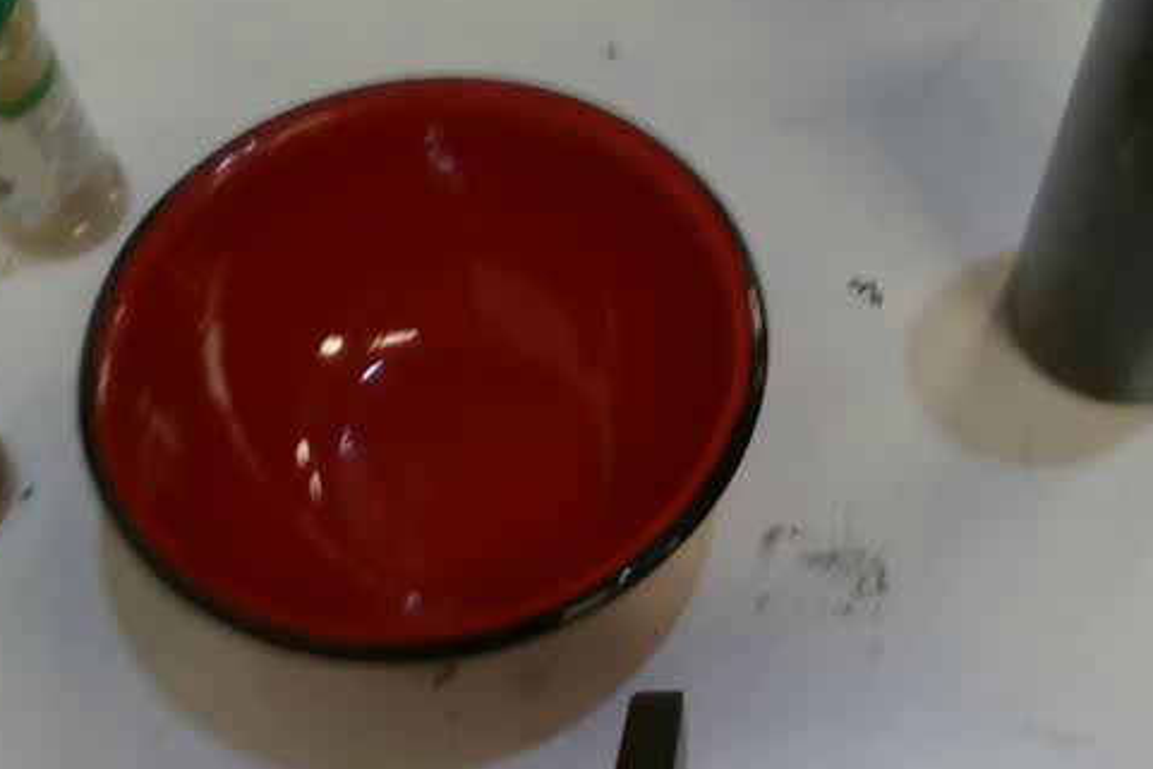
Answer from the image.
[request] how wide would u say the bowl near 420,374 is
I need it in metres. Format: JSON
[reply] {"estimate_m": 0.154}
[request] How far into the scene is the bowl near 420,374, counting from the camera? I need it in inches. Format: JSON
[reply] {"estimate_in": 15.5}
